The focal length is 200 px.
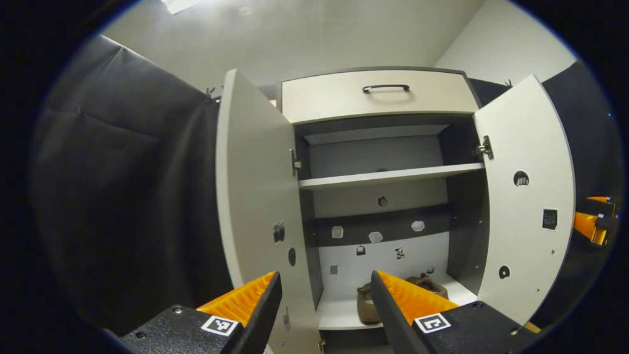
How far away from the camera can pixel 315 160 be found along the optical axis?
678 mm

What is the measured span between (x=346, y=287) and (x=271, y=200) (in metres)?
0.56

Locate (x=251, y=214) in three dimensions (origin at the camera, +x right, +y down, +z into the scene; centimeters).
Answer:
(-7.6, 5.0, 22.5)

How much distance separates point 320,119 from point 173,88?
0.61m

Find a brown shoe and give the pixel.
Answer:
[369, 307]

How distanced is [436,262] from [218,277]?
787mm

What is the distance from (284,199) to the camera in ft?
1.13

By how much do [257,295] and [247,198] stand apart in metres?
0.14

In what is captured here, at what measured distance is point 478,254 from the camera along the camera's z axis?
0.37 metres

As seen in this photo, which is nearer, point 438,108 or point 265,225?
point 265,225

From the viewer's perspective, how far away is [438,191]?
0.61 metres

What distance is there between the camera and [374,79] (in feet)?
1.32

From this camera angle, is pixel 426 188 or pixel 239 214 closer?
pixel 239 214

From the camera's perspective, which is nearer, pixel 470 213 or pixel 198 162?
pixel 470 213

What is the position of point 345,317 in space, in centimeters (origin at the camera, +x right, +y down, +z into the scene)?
(8.2, 44.6, 42.1)

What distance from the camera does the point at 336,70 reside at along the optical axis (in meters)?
0.42

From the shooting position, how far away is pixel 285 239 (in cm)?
31.6

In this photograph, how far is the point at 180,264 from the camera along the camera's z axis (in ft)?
1.42

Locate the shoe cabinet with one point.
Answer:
(379, 93)
